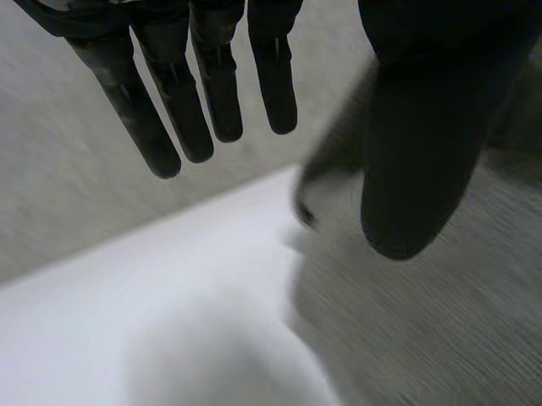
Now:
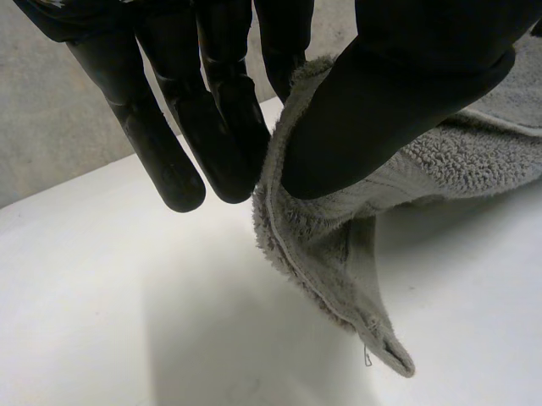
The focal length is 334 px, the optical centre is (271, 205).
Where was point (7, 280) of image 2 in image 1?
out of view
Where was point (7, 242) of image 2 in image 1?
out of view
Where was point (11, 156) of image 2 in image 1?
out of view
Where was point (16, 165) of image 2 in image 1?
out of view
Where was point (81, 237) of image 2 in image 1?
out of view
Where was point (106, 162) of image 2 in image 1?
out of view
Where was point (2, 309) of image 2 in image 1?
out of view
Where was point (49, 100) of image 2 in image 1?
out of view
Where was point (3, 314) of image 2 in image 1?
out of view
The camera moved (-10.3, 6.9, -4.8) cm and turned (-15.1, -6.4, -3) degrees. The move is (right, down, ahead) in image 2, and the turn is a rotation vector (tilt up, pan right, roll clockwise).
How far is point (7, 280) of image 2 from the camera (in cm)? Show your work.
In image 1: out of view, so can't triangulate
Depth ≈ 39.5 cm
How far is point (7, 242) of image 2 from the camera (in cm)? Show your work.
In image 1: out of view, so can't triangulate
Depth ≈ 46.8 cm
